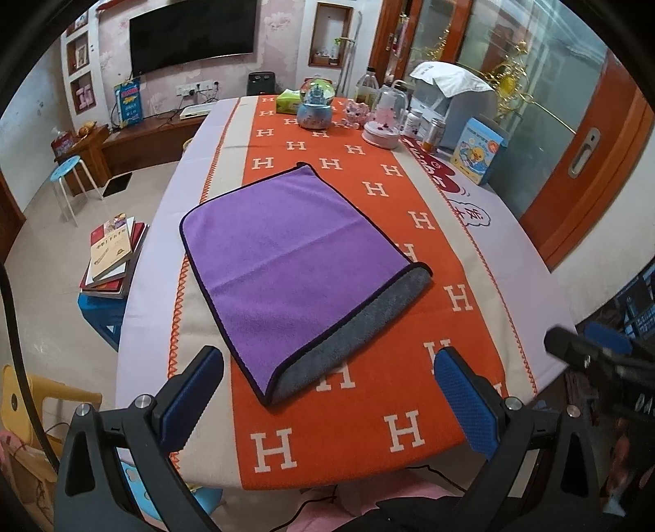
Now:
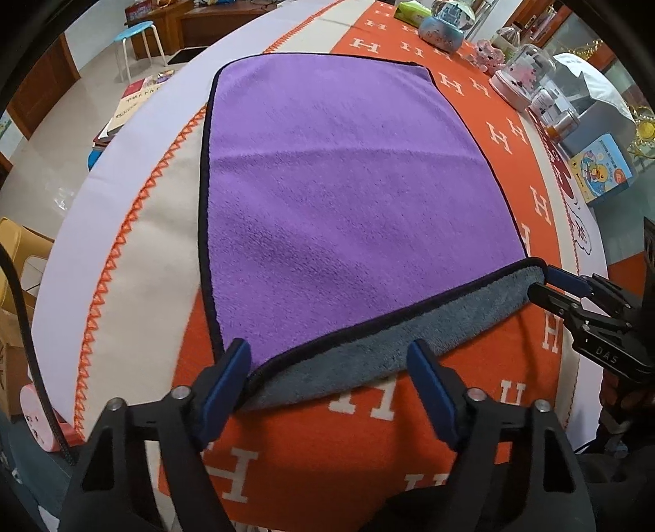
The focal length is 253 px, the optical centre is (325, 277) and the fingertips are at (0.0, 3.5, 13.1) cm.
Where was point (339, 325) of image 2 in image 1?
[301, 346]
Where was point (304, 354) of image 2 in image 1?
[289, 363]
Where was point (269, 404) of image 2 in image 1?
[284, 396]
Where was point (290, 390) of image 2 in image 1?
[290, 384]
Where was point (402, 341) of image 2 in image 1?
[337, 342]
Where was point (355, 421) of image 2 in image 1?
[334, 393]
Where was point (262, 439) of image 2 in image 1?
[289, 419]
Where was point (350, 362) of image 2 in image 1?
[314, 360]
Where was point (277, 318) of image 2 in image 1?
[272, 353]
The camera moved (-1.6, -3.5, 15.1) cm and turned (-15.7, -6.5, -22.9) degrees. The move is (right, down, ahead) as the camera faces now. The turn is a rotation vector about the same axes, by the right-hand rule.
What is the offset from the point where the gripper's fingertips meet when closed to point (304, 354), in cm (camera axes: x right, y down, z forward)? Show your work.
In image 1: (289, 363)
Lens distortion: small
With the camera's turn undone = (289, 363) rotated by (15.7, 6.5, 22.9) degrees = (303, 278)
Shift in y = 278 − 354 = -76 px
Pixels from centre = 278 − 277 = 1 px
Depth = (focal length × move down − pixels from centre × move ahead) ÷ shift = (253 × (-3.5) − 1 × 15.1) ÷ (-76) = (-885.5 − 15.1) ÷ (-76) = -900.6 ÷ (-76) = 11.8 cm
Right of the camera ≈ -1.0 cm
Down from the camera ≈ 3.8 cm
From the fingertips = (right, down, depth) − fingertips = (-1.0, 3.8, 11.8) − (0.0, 3.5, 13.1) = (-1.0, 0.3, -1.3) cm
Would the fingertips close on that exact spot? yes
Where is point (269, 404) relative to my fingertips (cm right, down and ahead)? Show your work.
In image 1: (284, 396)
Lens distortion: noticeable, but triangulation still works here
With the camera's turn undone = (284, 396) rotated by (15.7, 6.5, 22.9) degrees = (288, 303)
Shift in y = 303 − 404 = -101 px
Pixels from centre = 303 − 277 = 26 px
Depth = (focal length × move down − pixels from centre × move ahead) ÷ shift = (253 × (-3.5) − 26 × 15.1) ÷ (-101) = (-885.5 − 392.6) ÷ (-101) = -1278.1 ÷ (-101) = 12.7 cm
Right of the camera ≈ -3.2 cm
Down from the camera ≈ 7.2 cm
From the fingertips = (right, down, depth) − fingertips = (-3.2, 7.2, 12.7) − (0.0, 3.5, 13.1) = (-3.2, 3.7, -0.4) cm
Would the fingertips close on that exact spot? no
